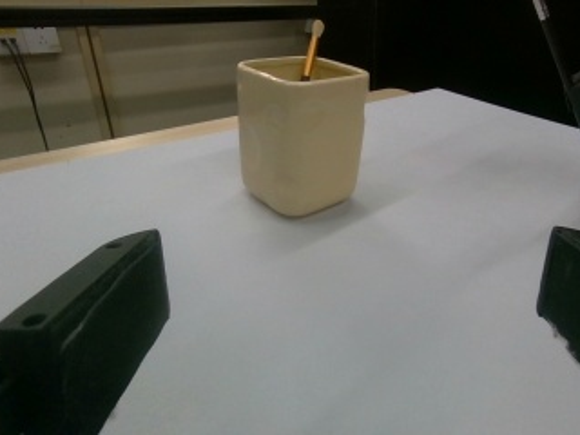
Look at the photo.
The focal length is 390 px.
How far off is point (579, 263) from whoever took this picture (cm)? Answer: 6.5 cm
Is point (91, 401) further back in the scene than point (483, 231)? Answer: no
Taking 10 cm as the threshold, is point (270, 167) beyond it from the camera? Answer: yes
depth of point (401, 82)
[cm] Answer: 142.7 cm
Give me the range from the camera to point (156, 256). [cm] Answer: 8.9 cm
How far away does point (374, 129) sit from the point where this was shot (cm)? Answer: 49.5 cm
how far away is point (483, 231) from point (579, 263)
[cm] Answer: 26.4 cm
